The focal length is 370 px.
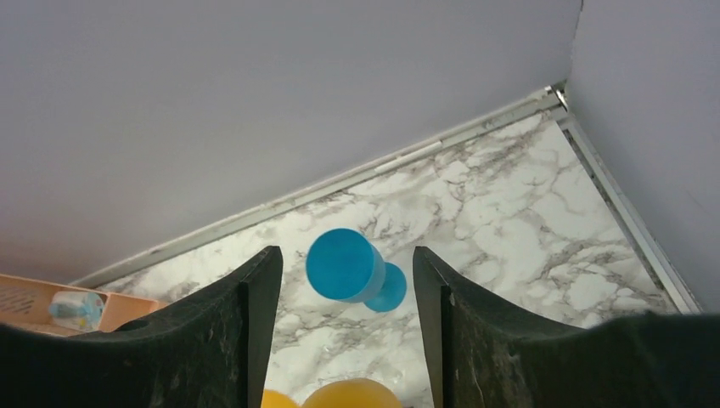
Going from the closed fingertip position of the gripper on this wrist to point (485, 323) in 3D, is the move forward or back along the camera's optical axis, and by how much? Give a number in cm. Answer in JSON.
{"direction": "back", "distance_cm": 7.7}

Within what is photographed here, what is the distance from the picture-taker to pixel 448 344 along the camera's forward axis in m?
0.09

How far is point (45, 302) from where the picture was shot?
73.7cm

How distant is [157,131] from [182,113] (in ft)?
0.16

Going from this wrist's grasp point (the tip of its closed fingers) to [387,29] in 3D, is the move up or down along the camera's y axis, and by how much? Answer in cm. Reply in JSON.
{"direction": "up", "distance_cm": 22.3}

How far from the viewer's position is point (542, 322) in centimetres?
7.5

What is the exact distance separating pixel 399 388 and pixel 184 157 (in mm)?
443

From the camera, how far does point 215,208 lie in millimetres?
681

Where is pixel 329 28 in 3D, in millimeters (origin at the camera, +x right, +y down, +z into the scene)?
(-36, -196, 405)

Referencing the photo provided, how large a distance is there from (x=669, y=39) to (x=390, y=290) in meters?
0.43

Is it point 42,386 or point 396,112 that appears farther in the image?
point 396,112

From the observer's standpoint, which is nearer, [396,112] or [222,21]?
[222,21]

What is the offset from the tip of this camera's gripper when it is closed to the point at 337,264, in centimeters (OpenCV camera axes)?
(-2.4, 5.0, 28.5)

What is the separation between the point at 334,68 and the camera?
456mm

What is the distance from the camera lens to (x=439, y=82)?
1.725ft

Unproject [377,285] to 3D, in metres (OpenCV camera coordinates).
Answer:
(0.018, 0.091, 0.426)

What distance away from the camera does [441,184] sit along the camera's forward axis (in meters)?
0.59

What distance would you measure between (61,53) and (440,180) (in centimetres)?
49.1

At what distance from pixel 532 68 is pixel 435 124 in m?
0.16

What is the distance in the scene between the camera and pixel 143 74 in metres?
0.40

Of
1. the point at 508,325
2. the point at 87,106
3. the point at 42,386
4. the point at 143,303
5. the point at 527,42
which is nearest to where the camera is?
the point at 42,386

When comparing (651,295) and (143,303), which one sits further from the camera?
(143,303)

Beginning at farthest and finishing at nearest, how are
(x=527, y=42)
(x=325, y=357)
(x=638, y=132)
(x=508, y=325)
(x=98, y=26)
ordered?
(x=325, y=357), (x=527, y=42), (x=638, y=132), (x=98, y=26), (x=508, y=325)

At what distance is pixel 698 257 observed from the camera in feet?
1.38

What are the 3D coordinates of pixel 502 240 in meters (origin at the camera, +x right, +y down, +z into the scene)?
(0.199, 0.050, 0.524)

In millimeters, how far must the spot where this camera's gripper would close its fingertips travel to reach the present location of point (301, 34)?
333

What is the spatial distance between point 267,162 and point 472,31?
1.162 ft
